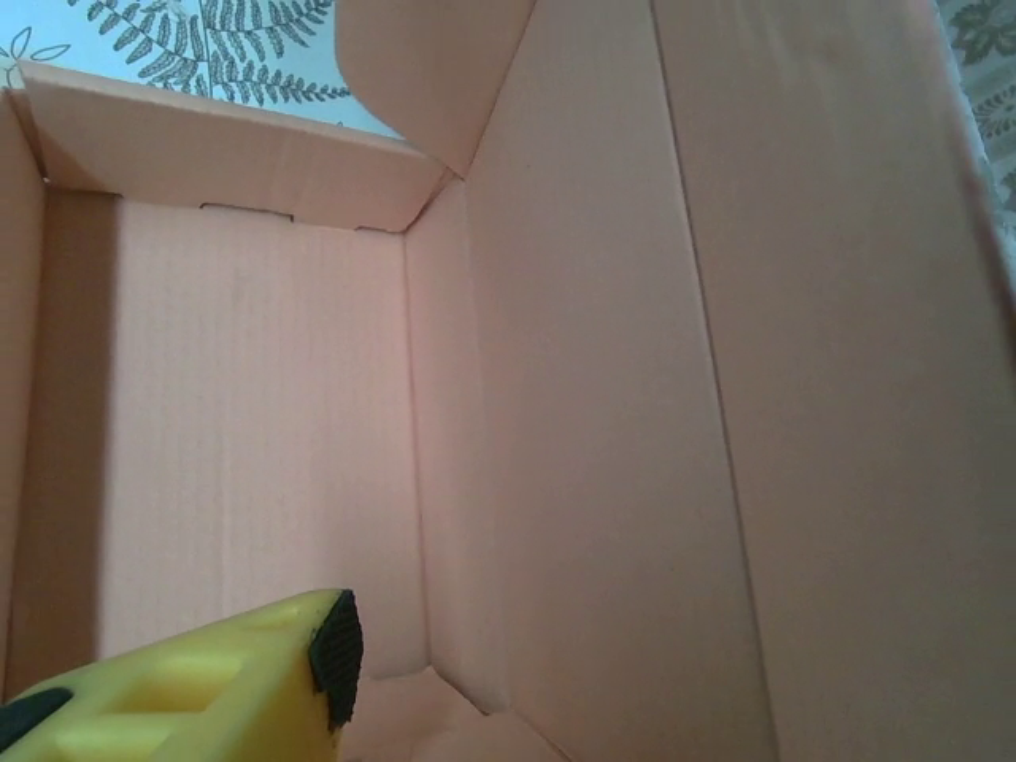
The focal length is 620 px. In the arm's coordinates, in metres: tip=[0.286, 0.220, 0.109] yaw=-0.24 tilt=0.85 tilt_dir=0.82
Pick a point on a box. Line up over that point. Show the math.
Box: pixel (619, 377)
Going straight down, the gripper lands at: (361, 591)
Error right in the image ≈ 0.011 m
Error up in the image ≈ 0.036 m
Image right, in the arm's axes = (cos(yaw), sin(yaw)) = (cos(-0.24), sin(-0.24)) = (0.971, -0.238)
Image up, in the arm's axes = (-sin(yaw), cos(yaw)) = (0.238, 0.971)
Move = error right × image right + error up × image up = 0.011 × (0.971, -0.238) + 0.036 × (0.238, 0.971) = (0.019, 0.032) m
Target = tip + move = (0.286, 0.220) + (0.019, 0.032) = (0.305, 0.252) m
Length of the move = √(0.019² + 0.032²) = 0.037 m
Lined up before moving (within 0.02 m)? 0.037 ≥ 0.02, so no
